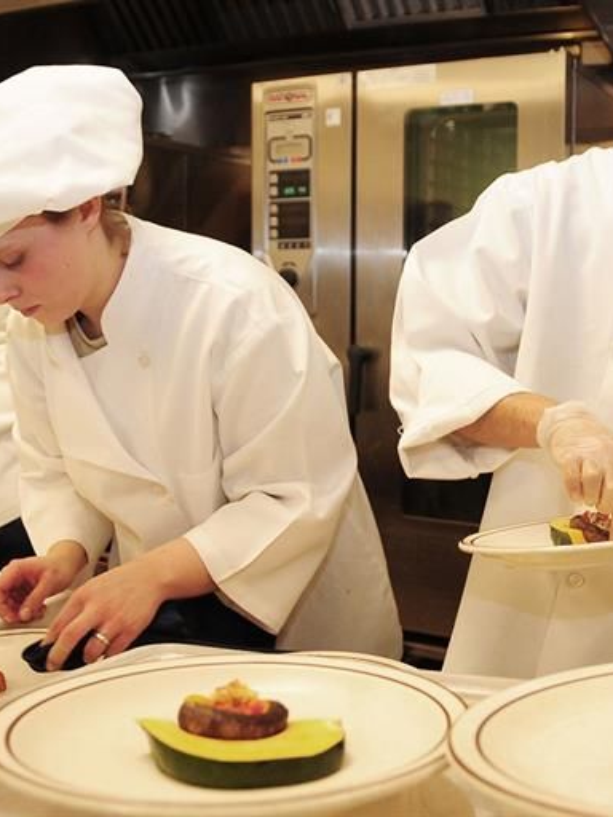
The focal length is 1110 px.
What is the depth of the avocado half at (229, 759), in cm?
65.3
